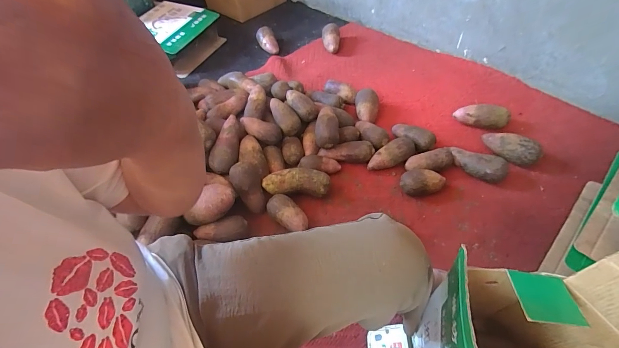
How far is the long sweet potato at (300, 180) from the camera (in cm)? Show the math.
Endpoints: (262, 180), (330, 183)
Actual span ≈ 20.0 cm
Span in pixels = √((330 − 262)² + (183 − 180)²) = 68 px
Focal length ≈ 300 px
Distance = focal length × actual span / span in pixels = 300 × 20.0 / 68 = 88.2 cm
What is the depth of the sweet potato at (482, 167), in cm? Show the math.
Endpoints: (453, 161), (508, 172)
Actual span ≈ 16.9 cm
Span in pixels = √((508 − 453)² + (172 − 161)²) = 56 px
Distance = focal length × actual span / span in pixels = 300 × 16.9 / 56 = 90.5 cm
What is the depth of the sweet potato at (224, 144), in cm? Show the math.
Endpoints: (238, 120), (213, 172)
Actual span ≈ 17.3 cm
Span in pixels = √((238 − 213)² + (172 − 120)²) = 58 px
Distance = focal length × actual span / span in pixels = 300 × 17.3 / 58 = 89.5 cm
